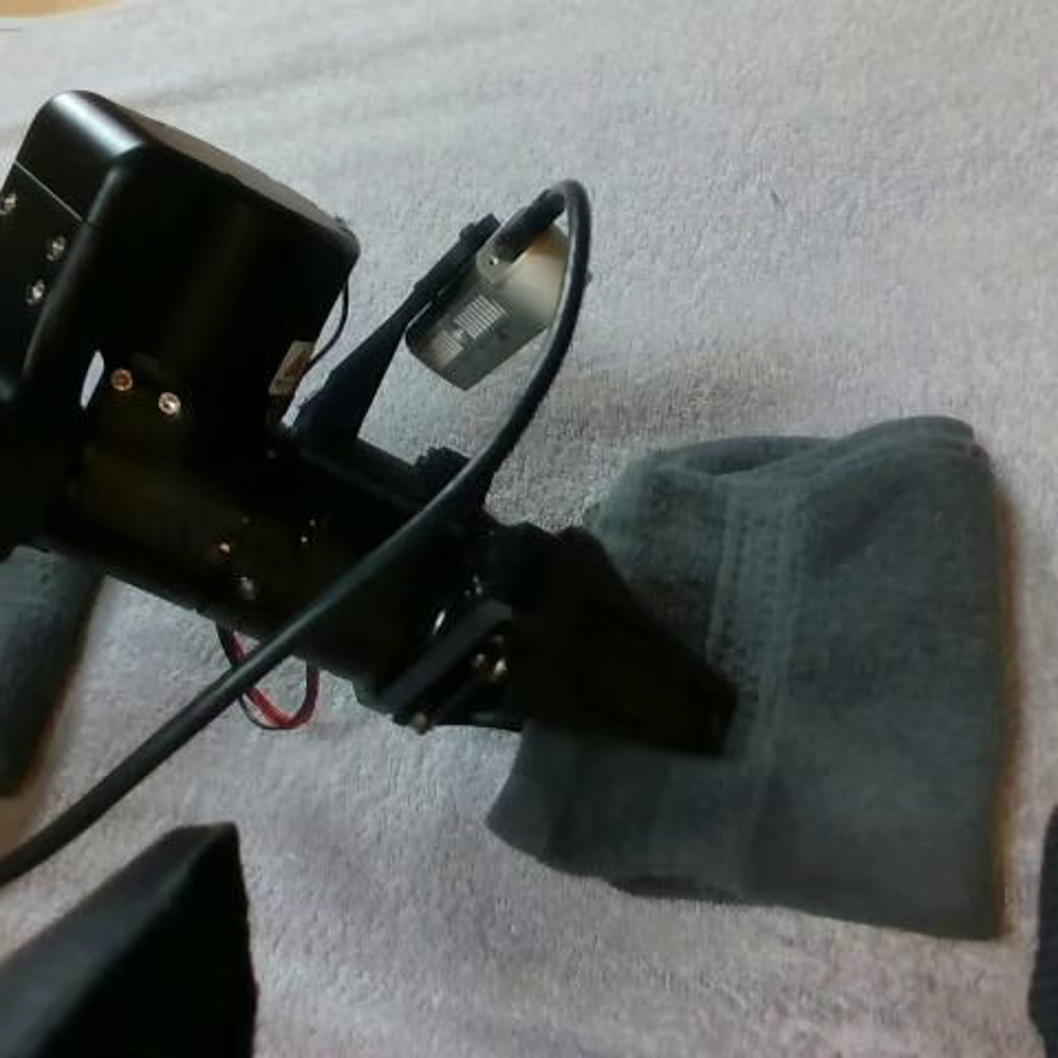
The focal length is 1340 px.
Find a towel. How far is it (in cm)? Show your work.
Location: (832, 684)
Opposite edges: (741, 903), (804, 438)
Size in the image = √((804 − 741)² + (903 − 438)²) = 469 px
Actual size ≈ 14.5 cm
Distance from the camera = focal length × actual size ÷ size in the image = 1340 × 14.5 ÷ 469 = 41.4 cm
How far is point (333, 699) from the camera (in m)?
0.46
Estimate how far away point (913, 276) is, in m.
0.43
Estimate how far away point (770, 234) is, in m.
0.47
